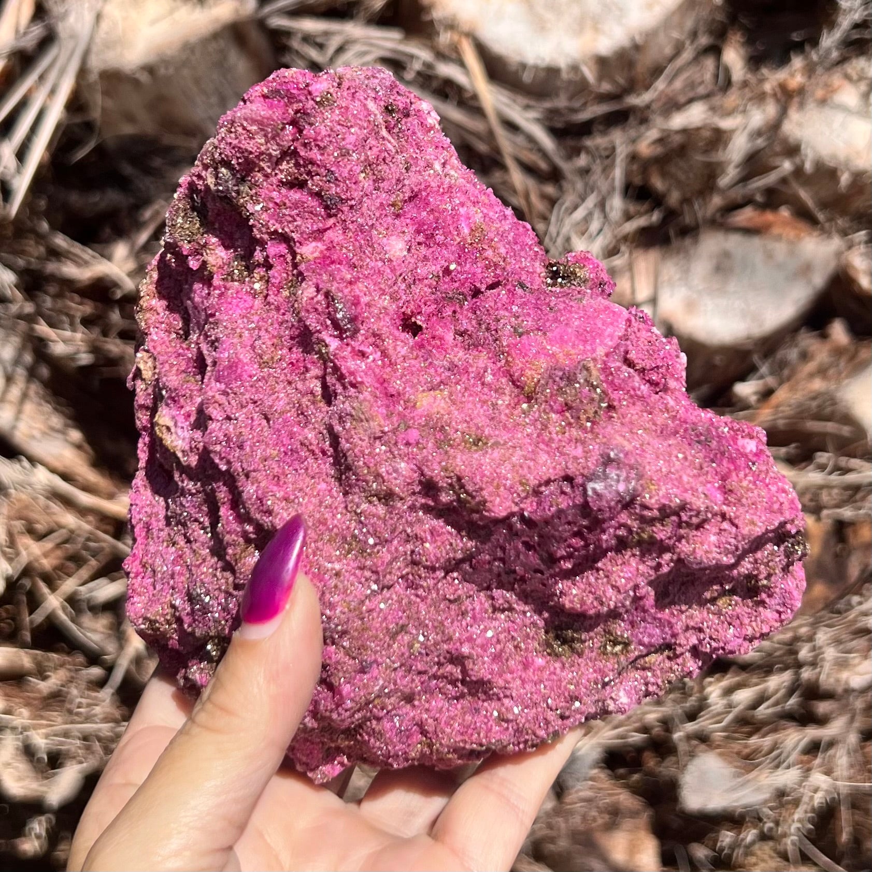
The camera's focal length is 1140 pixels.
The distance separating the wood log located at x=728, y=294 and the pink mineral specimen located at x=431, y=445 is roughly 10 in.
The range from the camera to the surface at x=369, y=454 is 12 in.
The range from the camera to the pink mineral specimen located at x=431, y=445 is 12 in.
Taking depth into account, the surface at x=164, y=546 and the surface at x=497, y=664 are 4 in apart.
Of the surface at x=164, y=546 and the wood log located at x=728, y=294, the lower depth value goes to the surface at x=164, y=546.
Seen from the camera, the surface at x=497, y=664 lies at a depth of 13 in.
